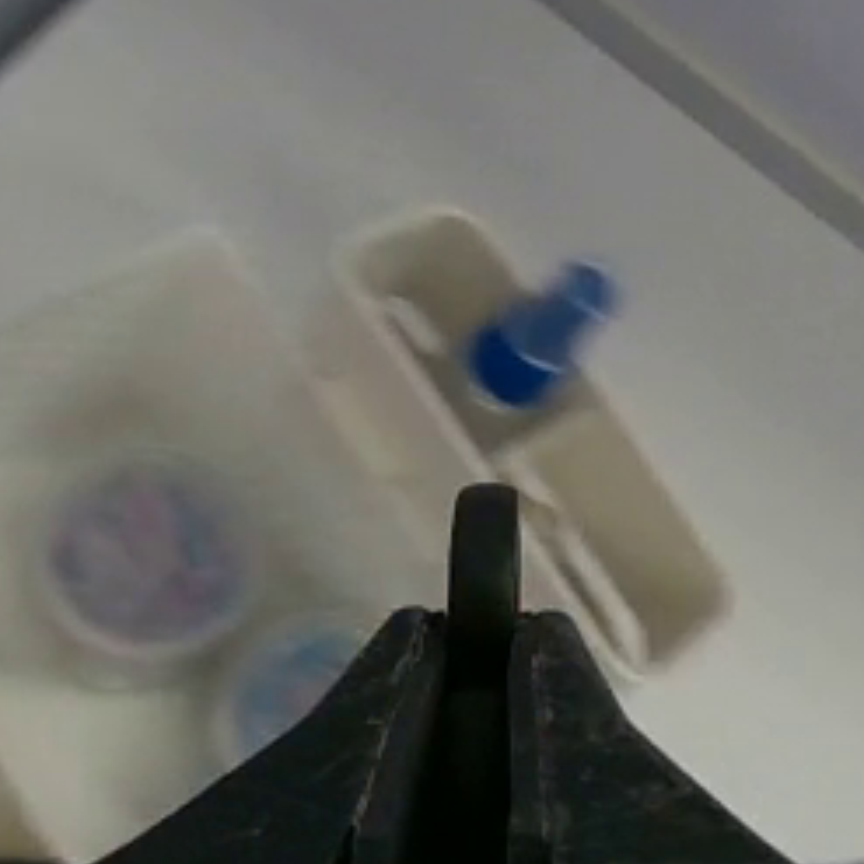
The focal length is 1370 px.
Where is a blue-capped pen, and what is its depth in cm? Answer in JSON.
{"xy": [533, 337], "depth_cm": 31.6}
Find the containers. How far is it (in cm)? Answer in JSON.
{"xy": [159, 379], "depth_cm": 38.7}
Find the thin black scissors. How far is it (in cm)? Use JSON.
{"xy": [484, 547], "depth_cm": 13.8}
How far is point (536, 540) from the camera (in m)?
0.334
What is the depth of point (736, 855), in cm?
8.1
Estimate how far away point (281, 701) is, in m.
0.366
